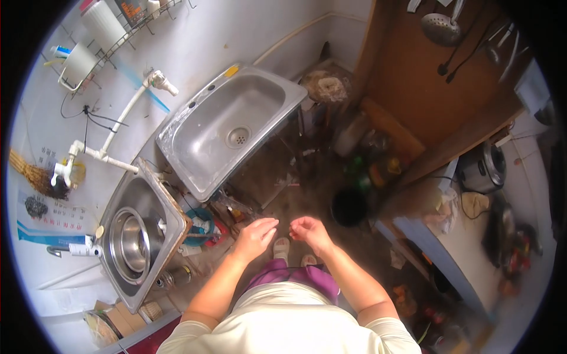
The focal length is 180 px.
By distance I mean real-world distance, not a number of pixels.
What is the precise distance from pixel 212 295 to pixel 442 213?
823 millimetres

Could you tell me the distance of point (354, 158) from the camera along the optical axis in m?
1.16

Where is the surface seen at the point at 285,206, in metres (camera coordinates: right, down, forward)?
(-0.008, 0.138, 1.307)

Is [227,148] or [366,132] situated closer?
[227,148]

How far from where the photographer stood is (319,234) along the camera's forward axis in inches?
16.52

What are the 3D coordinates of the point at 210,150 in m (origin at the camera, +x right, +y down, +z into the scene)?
(-0.284, -0.137, 0.633)

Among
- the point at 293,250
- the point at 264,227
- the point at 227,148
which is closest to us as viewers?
the point at 264,227

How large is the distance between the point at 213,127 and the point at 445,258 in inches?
50.47

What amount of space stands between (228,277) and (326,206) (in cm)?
104.6

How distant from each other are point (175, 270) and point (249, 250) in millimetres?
1154

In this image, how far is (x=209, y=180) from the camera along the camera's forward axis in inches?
18.30

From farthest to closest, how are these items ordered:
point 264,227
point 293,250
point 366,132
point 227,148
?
point 293,250 → point 366,132 → point 227,148 → point 264,227

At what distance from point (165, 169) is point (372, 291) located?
2.766ft

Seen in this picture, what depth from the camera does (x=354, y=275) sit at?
349mm

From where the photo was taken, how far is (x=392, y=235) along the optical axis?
42.14 inches

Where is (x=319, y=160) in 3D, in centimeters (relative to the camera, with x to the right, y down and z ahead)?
(24.1, -19.0, 129.3)

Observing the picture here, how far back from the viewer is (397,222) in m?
0.82

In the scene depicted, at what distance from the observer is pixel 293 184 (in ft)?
4.26

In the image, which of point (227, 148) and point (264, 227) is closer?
point (264, 227)

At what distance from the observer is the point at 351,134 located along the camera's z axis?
110.2cm

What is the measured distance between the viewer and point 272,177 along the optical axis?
4.154ft

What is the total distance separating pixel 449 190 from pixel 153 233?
116.4cm
